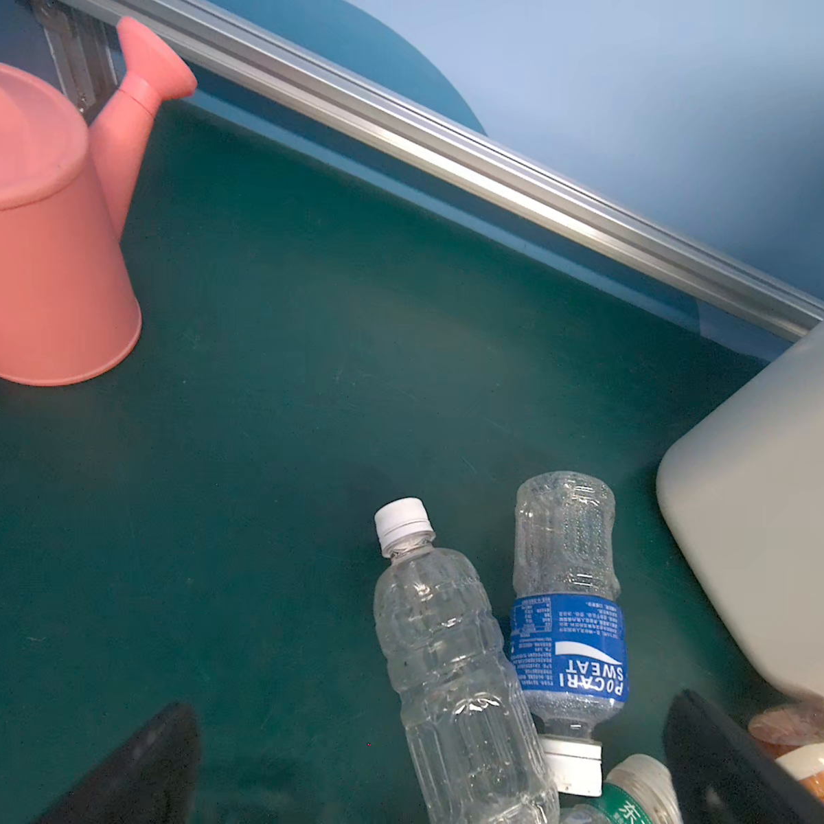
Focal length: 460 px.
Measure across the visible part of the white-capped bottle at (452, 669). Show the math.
Real size ≈ 5.5 cm
Opposite edges: (395, 689), (503, 653)
Size in pixels = sqrt((503 - 395)^2 + (689 - 653)^2) = 114 px
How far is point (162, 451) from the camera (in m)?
0.275
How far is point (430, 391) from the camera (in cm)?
34.9
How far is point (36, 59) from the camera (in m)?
0.357
